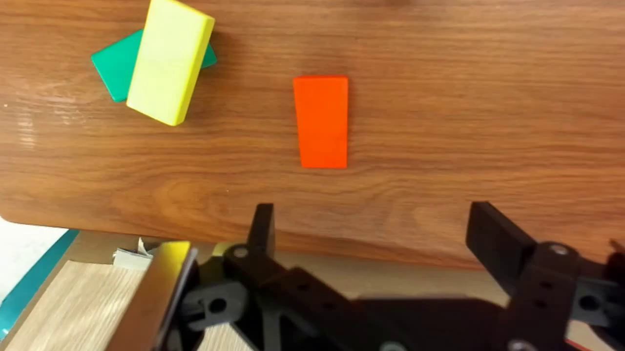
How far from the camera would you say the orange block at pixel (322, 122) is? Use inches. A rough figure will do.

~8 in.

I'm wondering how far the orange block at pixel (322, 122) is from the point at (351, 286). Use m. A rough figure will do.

~0.12 m.

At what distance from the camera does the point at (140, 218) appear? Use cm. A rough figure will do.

~28 cm.

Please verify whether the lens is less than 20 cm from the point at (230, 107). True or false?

False.

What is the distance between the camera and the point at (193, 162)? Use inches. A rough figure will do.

~10 in.

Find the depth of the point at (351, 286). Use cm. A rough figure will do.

~25 cm.

